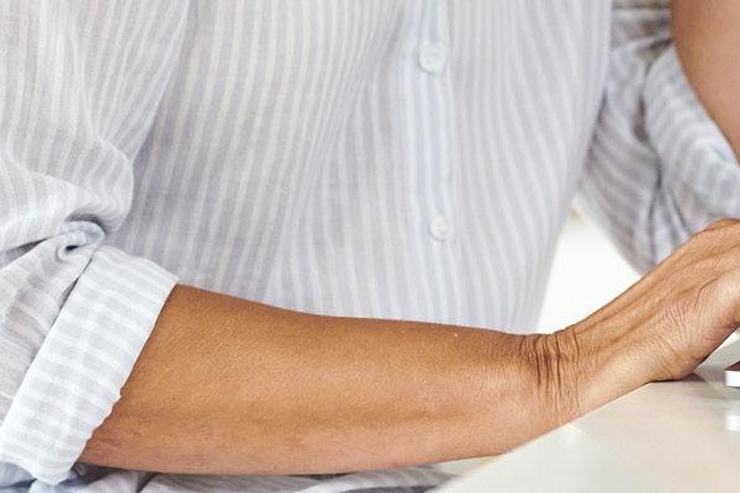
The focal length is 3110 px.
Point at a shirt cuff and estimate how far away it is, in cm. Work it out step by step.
Pixel: (82, 364)
Opposite edges: (22, 467), (143, 259)
Span in the image = √((143 - 22)² + (467 - 259)²) = 241 px
Actual span ≈ 10.4 cm
Depth = focal length × actual span / span in the image = 3110 × 10.4 / 241 = 134.2 cm
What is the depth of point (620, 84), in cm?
185.8
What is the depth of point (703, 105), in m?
1.82
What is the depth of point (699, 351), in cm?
129.3
